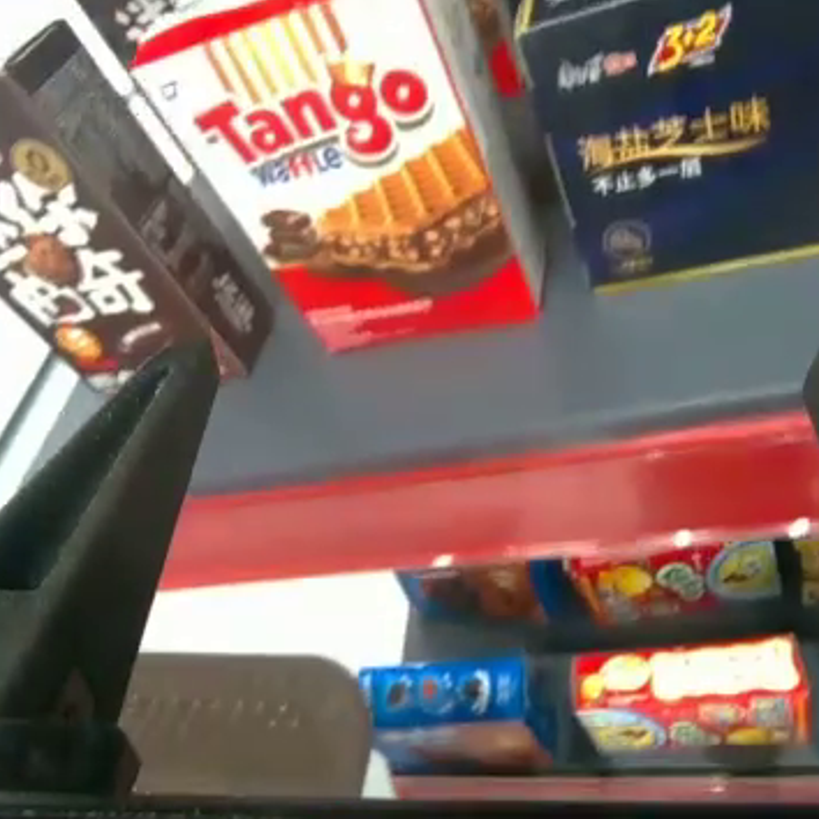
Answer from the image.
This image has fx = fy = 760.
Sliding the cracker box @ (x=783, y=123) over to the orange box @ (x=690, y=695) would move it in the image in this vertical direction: down.
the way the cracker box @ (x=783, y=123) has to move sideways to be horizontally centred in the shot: left.
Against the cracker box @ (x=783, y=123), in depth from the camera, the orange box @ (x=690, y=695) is farther.
